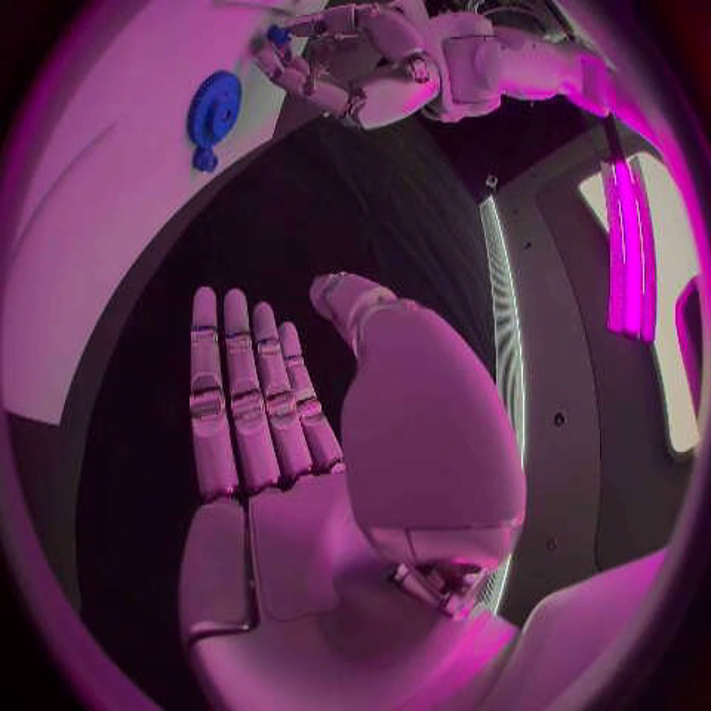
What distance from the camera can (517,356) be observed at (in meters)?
1.47

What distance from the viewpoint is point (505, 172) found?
1734 mm

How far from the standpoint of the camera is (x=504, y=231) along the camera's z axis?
184.0 cm

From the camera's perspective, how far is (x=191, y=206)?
165 millimetres

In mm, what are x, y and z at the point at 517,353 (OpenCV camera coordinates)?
(1535, -13, 1476)

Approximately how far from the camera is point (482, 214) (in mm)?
2159

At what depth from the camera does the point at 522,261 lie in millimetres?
1580

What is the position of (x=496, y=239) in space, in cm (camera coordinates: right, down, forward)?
(177.5, -113.3, 191.0)

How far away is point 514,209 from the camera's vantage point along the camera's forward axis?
171.2 centimetres

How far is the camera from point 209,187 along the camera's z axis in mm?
179

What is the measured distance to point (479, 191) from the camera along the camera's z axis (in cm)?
210.4

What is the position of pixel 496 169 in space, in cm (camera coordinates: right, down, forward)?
(189.6, -193.7, 176.5)

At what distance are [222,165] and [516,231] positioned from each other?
271.8cm
